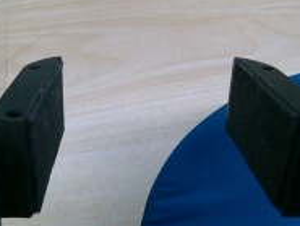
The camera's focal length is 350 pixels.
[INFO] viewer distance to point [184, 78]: 187 millimeters.
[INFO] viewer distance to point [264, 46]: 197 millimeters.
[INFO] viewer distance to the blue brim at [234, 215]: 146 millimeters.
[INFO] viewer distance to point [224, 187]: 145 millimeters.
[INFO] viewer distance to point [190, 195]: 143 millimeters.
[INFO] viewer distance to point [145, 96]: 182 millimeters.
